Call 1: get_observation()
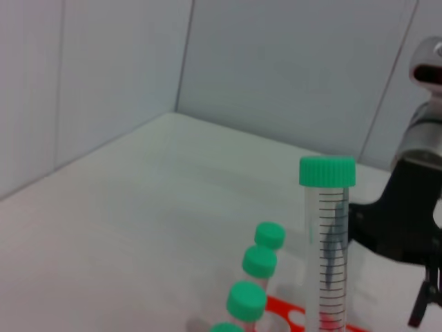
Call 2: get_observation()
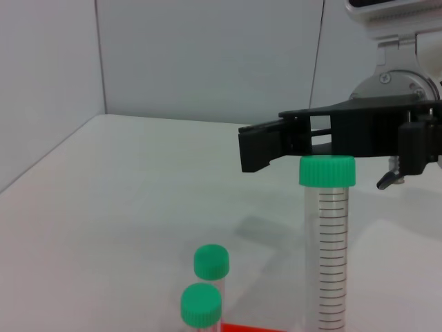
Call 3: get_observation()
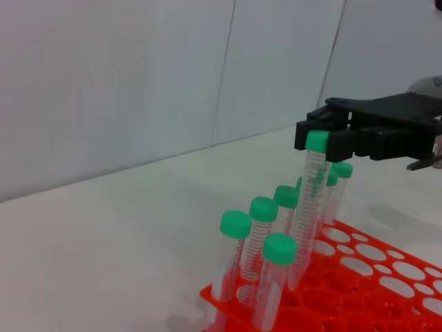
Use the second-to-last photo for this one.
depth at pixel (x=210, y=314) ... 20.5 cm
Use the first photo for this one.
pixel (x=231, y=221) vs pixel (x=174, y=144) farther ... pixel (x=174, y=144)
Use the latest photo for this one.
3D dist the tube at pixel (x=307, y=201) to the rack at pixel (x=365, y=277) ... 10.2 cm
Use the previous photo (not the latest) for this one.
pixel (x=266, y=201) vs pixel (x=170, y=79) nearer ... pixel (x=266, y=201)
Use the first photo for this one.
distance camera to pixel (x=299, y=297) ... 41.9 cm
